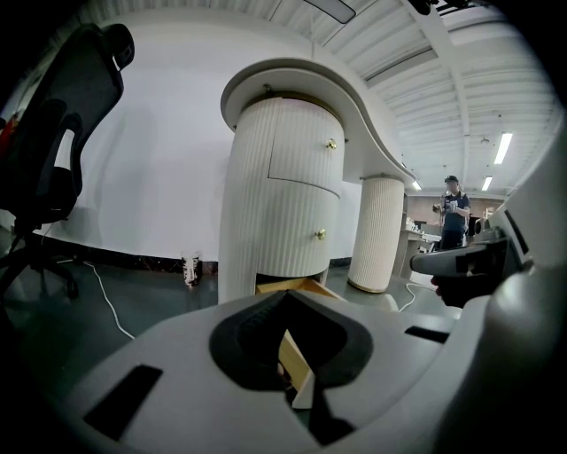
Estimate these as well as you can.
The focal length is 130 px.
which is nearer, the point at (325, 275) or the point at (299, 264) point at (299, 264)
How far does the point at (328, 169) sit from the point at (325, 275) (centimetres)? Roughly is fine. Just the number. 34
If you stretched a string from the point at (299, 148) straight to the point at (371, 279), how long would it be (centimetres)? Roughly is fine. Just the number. 82
